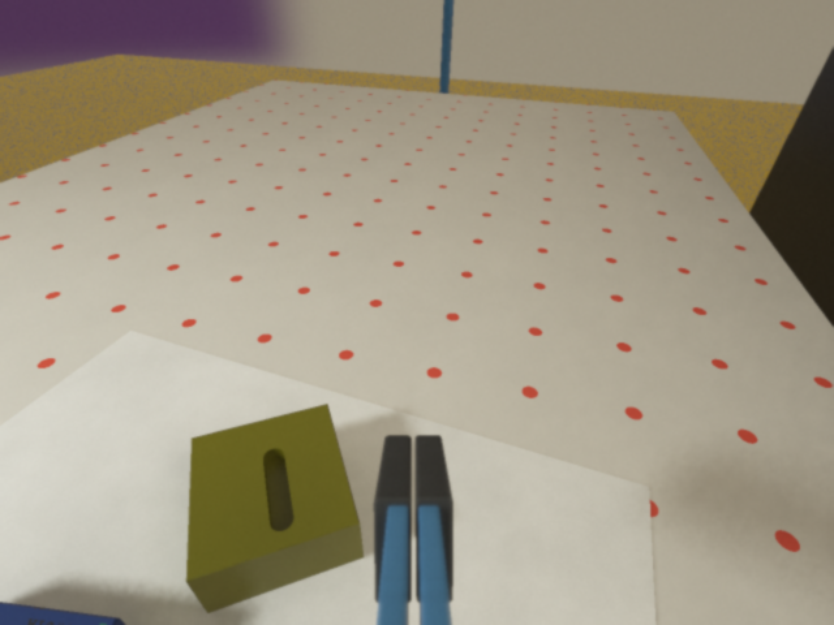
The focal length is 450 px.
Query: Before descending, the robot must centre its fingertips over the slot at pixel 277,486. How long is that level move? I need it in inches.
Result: about 2.4 inches
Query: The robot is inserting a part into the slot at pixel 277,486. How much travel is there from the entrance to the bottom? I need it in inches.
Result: about 0.3 inches
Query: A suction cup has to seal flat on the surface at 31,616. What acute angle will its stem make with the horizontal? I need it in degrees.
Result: about 90°
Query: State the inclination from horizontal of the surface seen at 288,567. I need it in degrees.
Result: about 90°
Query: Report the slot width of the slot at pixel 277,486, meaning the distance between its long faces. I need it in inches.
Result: about 0.4 inches
